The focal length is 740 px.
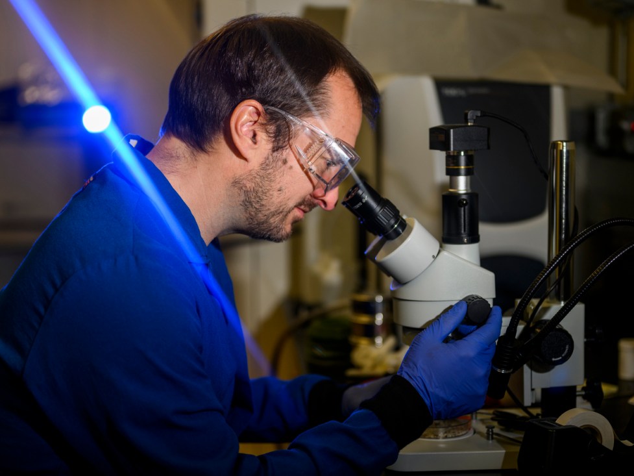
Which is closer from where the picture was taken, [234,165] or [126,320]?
[126,320]

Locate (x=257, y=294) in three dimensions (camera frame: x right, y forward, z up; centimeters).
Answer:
(-24, 295, -23)

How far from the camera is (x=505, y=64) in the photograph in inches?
73.2

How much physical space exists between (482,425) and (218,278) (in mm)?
528

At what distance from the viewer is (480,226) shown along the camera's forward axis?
1641mm

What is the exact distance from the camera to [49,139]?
12.3 feet

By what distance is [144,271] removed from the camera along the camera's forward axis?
93cm

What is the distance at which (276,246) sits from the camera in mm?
2906

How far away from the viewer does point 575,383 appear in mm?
1084

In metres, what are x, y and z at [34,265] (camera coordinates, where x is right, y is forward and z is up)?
(-0.38, 0.99, -0.04)

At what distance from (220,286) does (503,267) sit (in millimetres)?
551

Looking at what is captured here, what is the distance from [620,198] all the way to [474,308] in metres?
1.08

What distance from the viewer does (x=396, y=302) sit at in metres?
1.11

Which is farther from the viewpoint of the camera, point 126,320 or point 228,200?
point 228,200

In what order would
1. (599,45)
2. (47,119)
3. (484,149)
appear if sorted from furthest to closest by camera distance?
(47,119), (599,45), (484,149)

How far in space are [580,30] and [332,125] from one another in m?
1.32

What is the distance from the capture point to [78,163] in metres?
3.81

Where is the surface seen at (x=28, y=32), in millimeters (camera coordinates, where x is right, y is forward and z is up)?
(-1509, 3874, 1078)

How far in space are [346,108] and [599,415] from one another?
0.59 metres

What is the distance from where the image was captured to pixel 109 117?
3.52 m

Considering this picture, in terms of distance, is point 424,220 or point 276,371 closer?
point 424,220

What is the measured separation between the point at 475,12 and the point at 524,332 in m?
1.13

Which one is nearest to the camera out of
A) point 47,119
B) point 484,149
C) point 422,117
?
point 484,149
